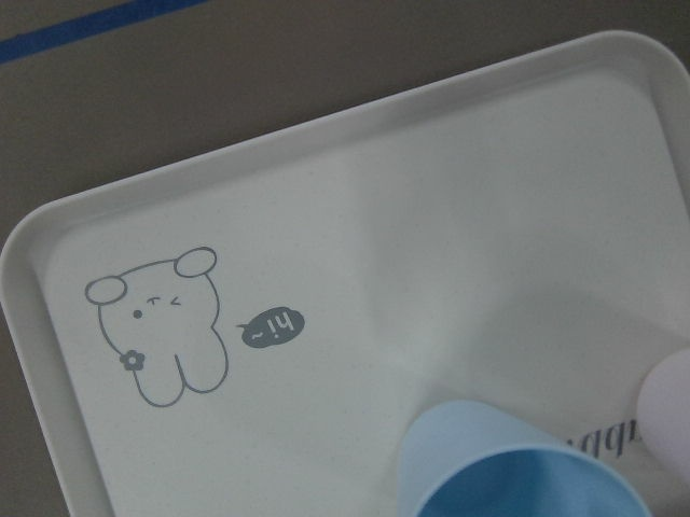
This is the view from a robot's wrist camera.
The depth of the point at (342, 262) is twenty-two centimetres.
The photo places the point at (152, 309) at a depth of twenty-two centimetres.
From where the picture was taken, the point at (539, 245) is about twenty-two centimetres away.
The estimated depth of the point at (298, 44) from the camera is twenty-two centimetres.
Along the camera's viewing axis, the point at (471, 467) is twenty-three centimetres out.
